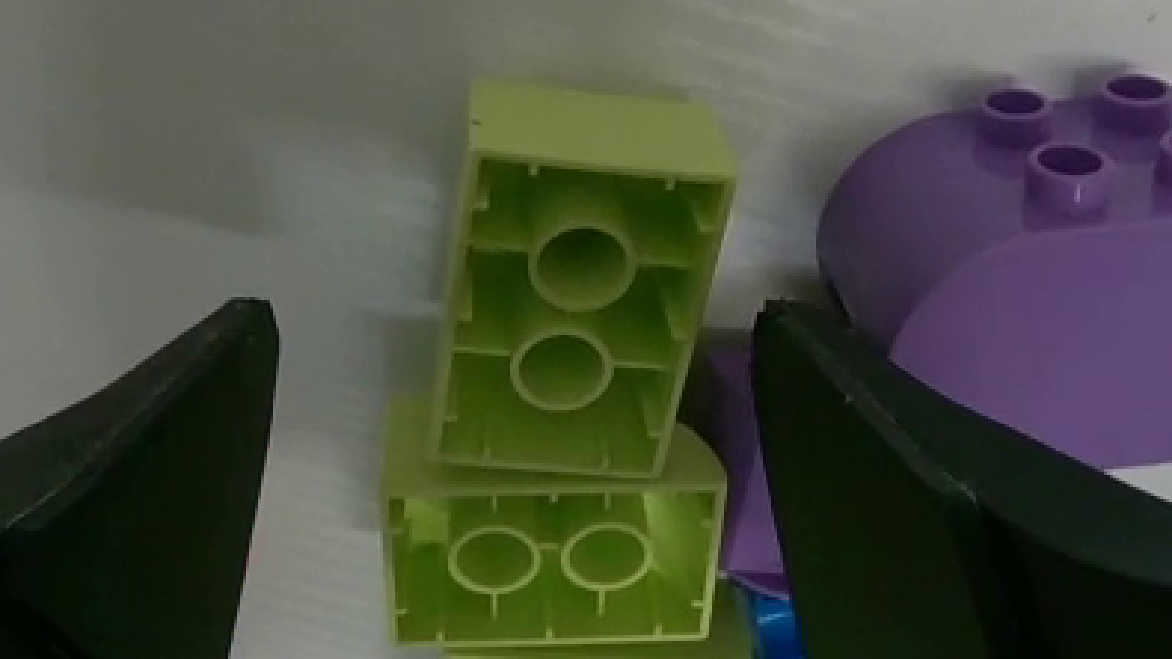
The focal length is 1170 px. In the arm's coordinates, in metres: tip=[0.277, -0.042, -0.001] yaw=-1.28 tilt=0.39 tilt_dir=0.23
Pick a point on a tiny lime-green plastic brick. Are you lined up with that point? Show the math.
Tiny lime-green plastic brick: pixel (499, 559)
Going straight down, the gripper lands at: (510, 326)
Error right in the picture ≈ -0.002 m
Error up in the picture ≈ -0.039 m
Picture right, in the arm's axes = (cos(yaw), sin(yaw)) = (cos(-1.28), sin(-1.28)) = (0.287, -0.958)
Picture up, in the arm's axes = (-sin(yaw), cos(yaw)) = (0.958, 0.287)
Move = error right × picture right + error up × picture up = -0.002 × (0.287, -0.958) + (-0.039) × (0.958, 0.287) = (-0.038, -0.009) m
Target = tip + move = (0.277, -0.042) + (-0.038, -0.009) = (0.239, -0.051) m
Length of the move = √((-0.038)² + (-0.009)²) = 0.039 m
Lined up (within 0.02 m)? 0.039 ≥ 0.02, so no
